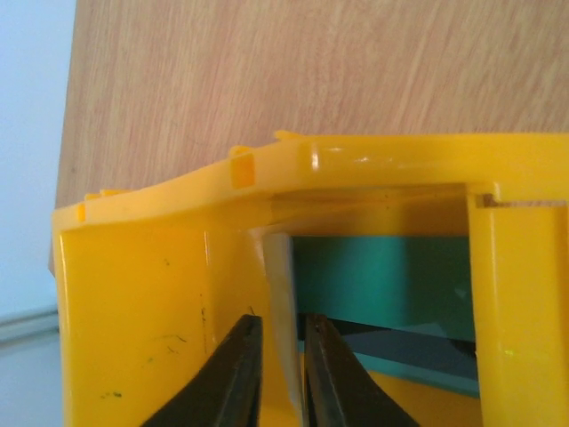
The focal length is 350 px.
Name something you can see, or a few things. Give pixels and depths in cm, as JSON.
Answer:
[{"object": "pale thin sheet", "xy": [276, 285], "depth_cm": 16.5}]

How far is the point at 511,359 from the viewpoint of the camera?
7.2cm

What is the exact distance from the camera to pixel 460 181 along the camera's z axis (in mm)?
70

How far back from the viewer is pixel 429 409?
12.0 centimetres

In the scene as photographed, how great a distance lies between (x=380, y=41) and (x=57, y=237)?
15.5 centimetres

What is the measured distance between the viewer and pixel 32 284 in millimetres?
387

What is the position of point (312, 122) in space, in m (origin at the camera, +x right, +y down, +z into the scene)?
(0.014, -0.040, 0.157)

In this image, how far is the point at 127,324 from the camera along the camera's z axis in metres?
0.164

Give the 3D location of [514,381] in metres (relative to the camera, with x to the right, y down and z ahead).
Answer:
(0.049, 0.036, 0.072)

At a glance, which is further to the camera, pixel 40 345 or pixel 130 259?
pixel 40 345

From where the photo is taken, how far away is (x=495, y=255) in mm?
72

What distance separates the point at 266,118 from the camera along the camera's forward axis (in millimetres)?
174

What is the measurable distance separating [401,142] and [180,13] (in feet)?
0.679

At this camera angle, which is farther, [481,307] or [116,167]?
[116,167]

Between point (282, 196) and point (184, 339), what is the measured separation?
14.1 cm

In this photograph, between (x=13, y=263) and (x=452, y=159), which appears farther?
(x=13, y=263)

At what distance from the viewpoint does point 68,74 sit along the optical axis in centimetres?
34.0
